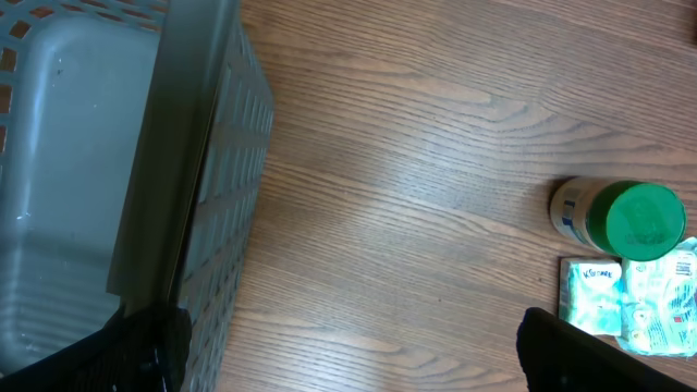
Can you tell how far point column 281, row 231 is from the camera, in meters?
0.38 meters.
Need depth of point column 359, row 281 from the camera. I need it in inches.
15 inches.
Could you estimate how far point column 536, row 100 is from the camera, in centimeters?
36 centimeters.
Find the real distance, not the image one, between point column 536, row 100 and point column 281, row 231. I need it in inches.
12 inches.
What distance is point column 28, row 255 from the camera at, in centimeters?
36 centimeters.
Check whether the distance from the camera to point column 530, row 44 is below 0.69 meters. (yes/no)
Yes.
